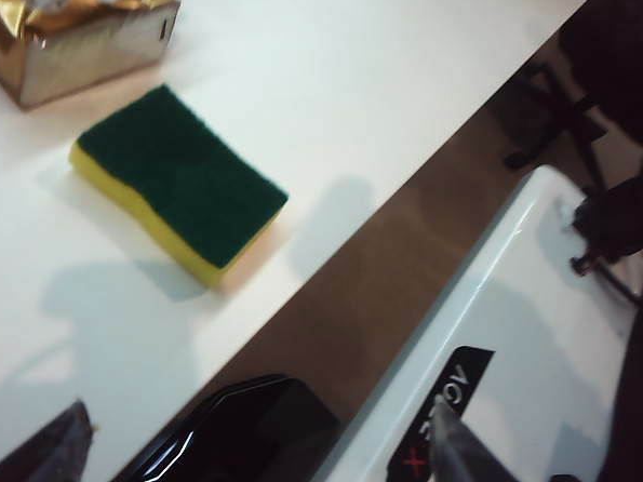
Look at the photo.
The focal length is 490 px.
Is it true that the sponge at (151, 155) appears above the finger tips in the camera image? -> Yes.
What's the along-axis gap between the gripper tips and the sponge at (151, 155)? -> 7.5 in ahead.
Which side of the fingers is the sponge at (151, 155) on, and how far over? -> Estimate: 3.1 in to the left.
